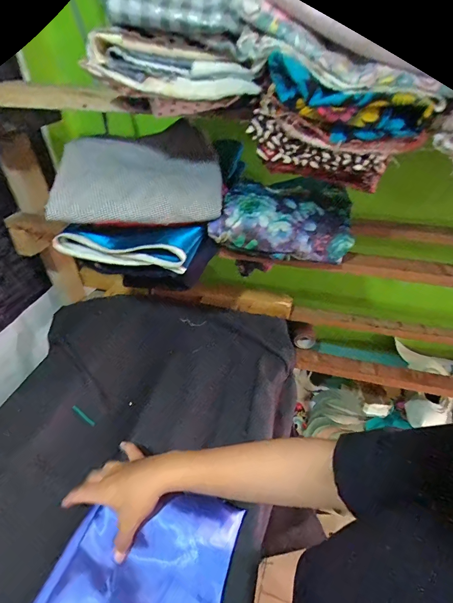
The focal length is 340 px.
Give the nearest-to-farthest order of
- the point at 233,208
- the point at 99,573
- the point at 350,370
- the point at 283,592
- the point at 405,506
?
1. the point at 405,506
2. the point at 99,573
3. the point at 233,208
4. the point at 350,370
5. the point at 283,592

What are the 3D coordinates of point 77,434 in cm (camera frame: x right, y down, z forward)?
(-25.5, 22.8, 57.7)

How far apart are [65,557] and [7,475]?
19.5 cm

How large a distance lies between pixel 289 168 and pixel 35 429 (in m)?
0.57

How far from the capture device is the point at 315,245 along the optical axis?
0.49 meters

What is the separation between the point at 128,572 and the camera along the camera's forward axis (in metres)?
0.38

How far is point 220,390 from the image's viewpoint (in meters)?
0.61

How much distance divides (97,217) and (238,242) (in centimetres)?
21.2

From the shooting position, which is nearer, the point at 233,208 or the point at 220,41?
the point at 220,41

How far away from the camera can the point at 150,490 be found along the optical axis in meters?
0.39

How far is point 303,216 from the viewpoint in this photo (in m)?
0.51

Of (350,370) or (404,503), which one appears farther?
(350,370)

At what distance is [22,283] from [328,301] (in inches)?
32.65

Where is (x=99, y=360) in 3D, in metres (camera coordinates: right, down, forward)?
(-0.242, 0.112, 0.642)

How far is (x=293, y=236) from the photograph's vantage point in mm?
496

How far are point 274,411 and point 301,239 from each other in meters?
0.30

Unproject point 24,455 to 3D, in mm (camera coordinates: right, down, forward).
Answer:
(-324, 248, 543)

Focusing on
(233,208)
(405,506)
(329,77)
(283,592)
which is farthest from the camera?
(283,592)

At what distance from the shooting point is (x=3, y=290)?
2.490 ft

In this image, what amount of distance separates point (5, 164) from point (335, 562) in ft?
2.70

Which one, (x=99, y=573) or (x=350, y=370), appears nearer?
(x=99, y=573)

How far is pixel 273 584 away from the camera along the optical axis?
1051 millimetres

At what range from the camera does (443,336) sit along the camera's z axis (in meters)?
0.73
